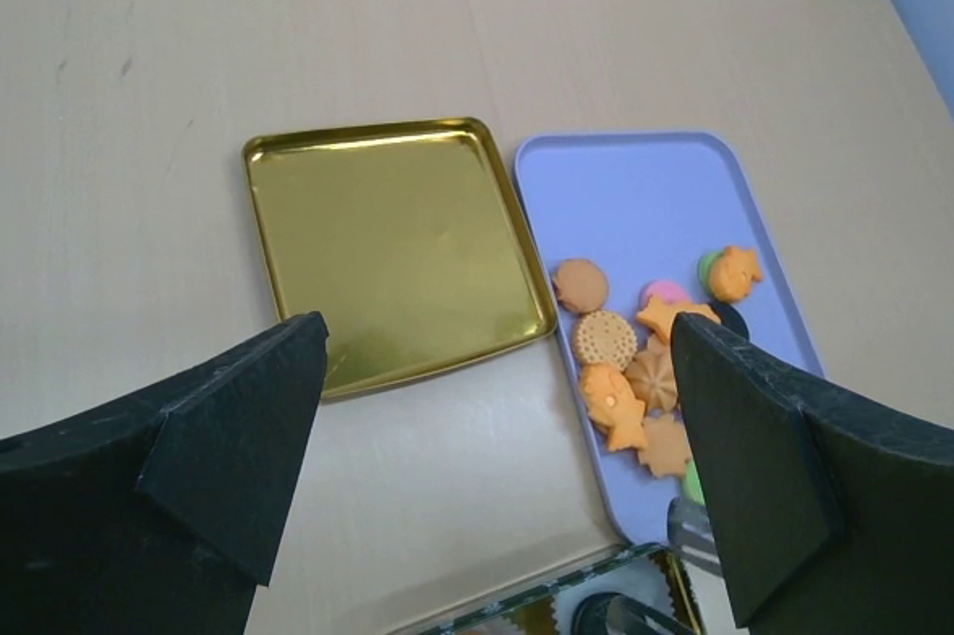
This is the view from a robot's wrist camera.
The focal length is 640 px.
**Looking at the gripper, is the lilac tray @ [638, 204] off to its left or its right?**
right

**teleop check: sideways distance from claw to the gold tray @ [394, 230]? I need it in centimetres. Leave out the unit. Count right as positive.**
-7.9

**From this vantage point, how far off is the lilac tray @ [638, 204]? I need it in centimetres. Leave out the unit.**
51.1

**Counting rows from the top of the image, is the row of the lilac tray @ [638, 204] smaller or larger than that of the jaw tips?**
smaller

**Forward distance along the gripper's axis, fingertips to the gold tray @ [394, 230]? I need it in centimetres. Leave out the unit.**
19.9

